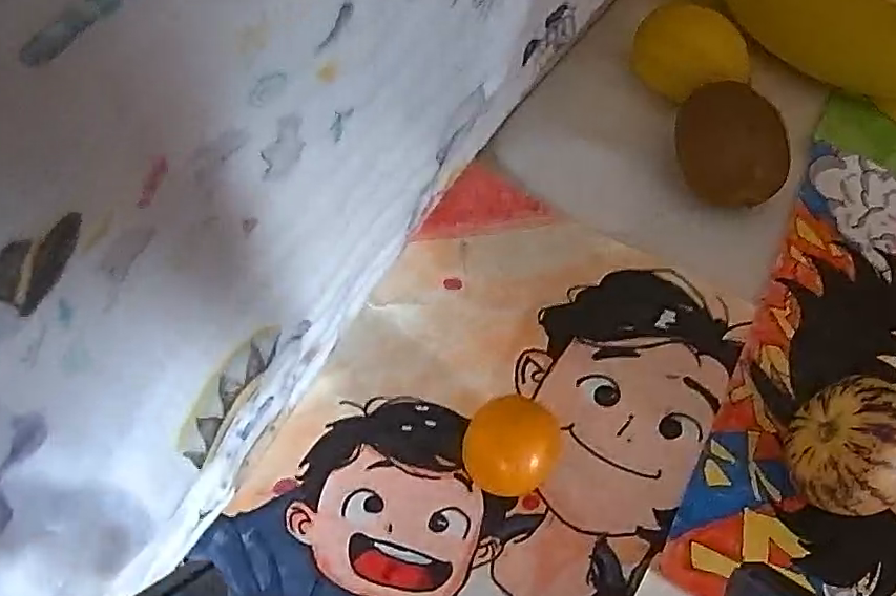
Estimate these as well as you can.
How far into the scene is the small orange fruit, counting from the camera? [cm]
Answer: Around 25.9 centimeters
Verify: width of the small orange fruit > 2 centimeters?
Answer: Yes
